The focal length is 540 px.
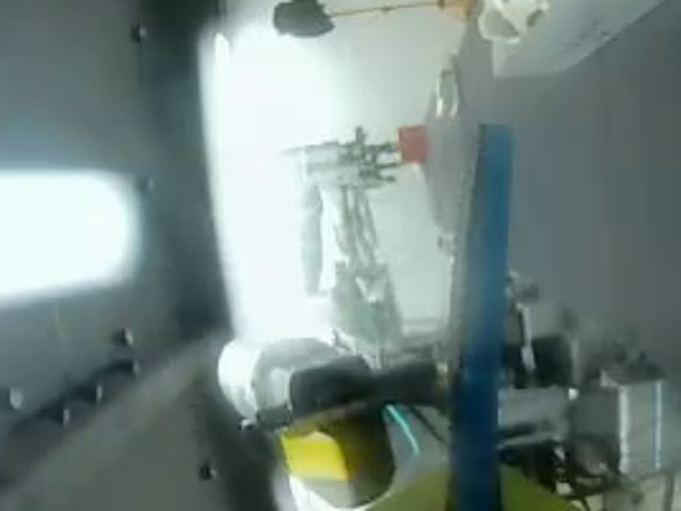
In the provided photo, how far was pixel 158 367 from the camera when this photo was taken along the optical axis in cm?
406.9

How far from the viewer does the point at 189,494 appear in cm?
432.3

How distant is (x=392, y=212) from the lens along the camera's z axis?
180.32 inches

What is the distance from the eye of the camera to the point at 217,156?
506.3 cm

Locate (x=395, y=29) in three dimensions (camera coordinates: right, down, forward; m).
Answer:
(0.422, -2.107, 4.693)

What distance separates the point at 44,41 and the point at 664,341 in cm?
397.6

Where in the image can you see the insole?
(481, 397)

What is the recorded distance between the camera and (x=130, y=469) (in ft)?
11.68

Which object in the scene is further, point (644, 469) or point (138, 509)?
point (138, 509)

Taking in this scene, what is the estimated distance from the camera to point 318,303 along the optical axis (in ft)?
5.29

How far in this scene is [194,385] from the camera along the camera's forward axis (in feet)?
15.80

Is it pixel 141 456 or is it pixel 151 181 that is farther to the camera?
pixel 151 181

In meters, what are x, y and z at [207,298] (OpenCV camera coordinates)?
(-1.337, 0.410, 5.208)

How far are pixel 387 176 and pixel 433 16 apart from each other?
1.64m

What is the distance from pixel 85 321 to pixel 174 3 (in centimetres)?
329.7

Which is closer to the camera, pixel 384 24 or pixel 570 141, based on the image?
pixel 570 141

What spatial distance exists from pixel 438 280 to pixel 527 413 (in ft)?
8.23

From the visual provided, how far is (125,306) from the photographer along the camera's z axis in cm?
422.3
